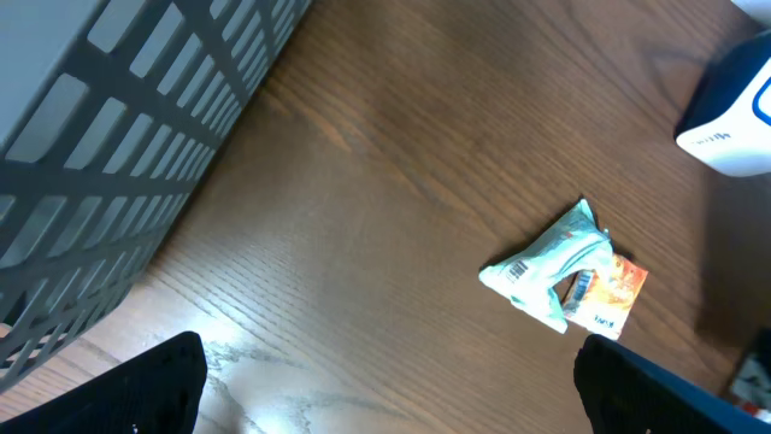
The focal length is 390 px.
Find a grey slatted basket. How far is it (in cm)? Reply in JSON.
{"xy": [109, 148], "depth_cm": 14.7}
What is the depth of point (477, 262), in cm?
37.0
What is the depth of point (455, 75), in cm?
36.3
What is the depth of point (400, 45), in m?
0.35
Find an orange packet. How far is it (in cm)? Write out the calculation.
Pixel: (598, 303)
Endpoints: (587, 328), (620, 256)
Size in pixels = √((620 - 587)² + (328 - 256)²) = 79 px
Actual size ≈ 7.5 cm
Distance = focal length · actual size / size in pixels = 390 · 7.5 / 79 = 37.0 cm
